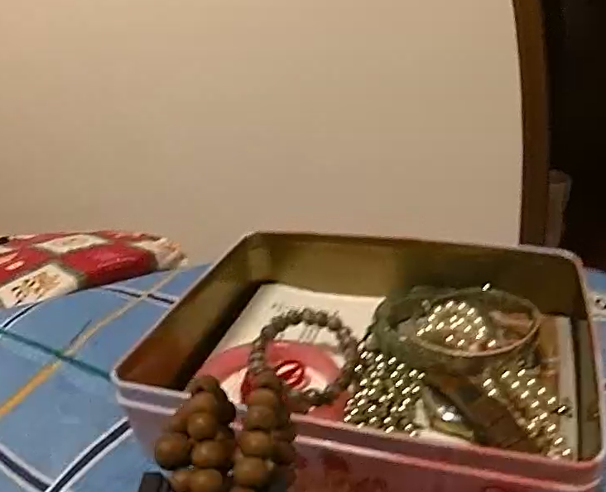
I want to know how far the spot at x=554, y=337 is from the camera.
A. 0.25 meters B. 1.63 meters C. 0.46 meters D. 0.87 meters
Answer: A
the camera and the spot at x=323, y=299 less than 0.6 meters apart?
A. No B. Yes
Answer: B
Using depth, how far is the spot at x=197, y=187 from the spot at x=205, y=2?
A. 0.29 meters B. 0.54 meters C. 1.02 meters D. 1.90 meters
Answer: B
The spot at x=205, y=2 vs the spot at x=197, y=187, which is nearer the lens?
A. the spot at x=197, y=187 B. the spot at x=205, y=2
Answer: B
camera to the spot at x=110, y=35 longer than camera to the spot at x=323, y=306?
A. Yes B. No
Answer: A
Is the spot at x=82, y=16 at less than 0.65 meters from the camera?
A. Yes B. No
Answer: B
